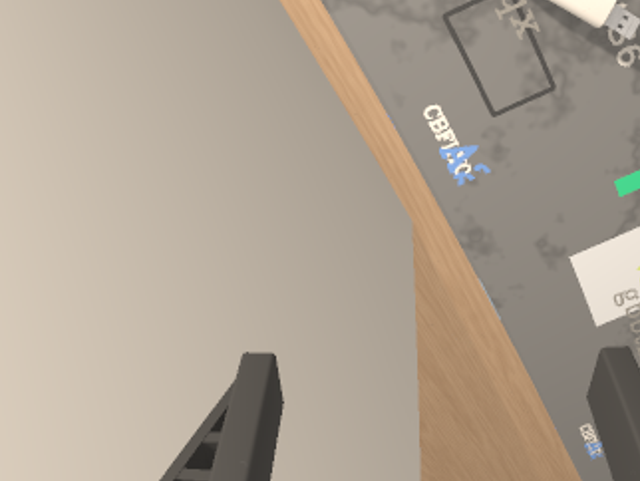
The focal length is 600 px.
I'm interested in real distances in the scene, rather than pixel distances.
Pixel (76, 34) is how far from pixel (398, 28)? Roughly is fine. 35 cm.
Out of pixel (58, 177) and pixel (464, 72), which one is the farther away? Pixel (58, 177).
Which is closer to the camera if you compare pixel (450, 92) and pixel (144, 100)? Pixel (450, 92).
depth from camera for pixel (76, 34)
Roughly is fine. 44 cm.
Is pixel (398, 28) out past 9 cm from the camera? Yes.
